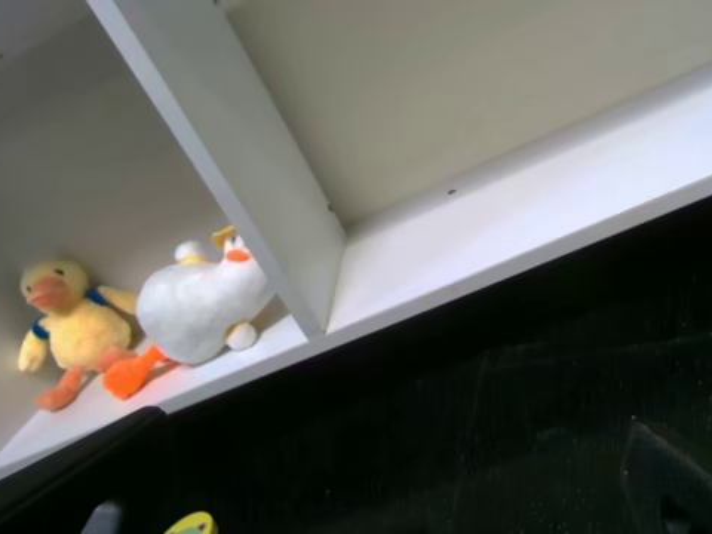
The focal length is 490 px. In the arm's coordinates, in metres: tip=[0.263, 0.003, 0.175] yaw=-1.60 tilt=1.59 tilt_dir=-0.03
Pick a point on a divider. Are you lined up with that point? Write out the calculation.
Divider: at (229, 163)
Going straight down, the gripper lands: below the image
Offset right in the image ~ -0.107 m
Offset up in the image ~ 0.226 m
Image right, in the arm's axes = (cos(yaw), sin(yaw)) = (cos(-1.60), sin(-1.60)) = (-0.029, -1.000)
Image up, in the arm's axes = (-sin(yaw), cos(yaw)) = (1.000, -0.029)
Move = offset right * image right + offset up * image up = -0.107 * (-0.029, -1.000) + 0.226 * (1.000, -0.029) = (0.229, 0.100) m
New position = tip + move = (0.263, 0.003) + (0.229, 0.100) = (0.492, 0.103) m
Length of the move = sqrt(0.229**2 + 0.100**2) = 0.250 m
Lined up (within 0.02 m)? 0.250 >= 0.02, so no
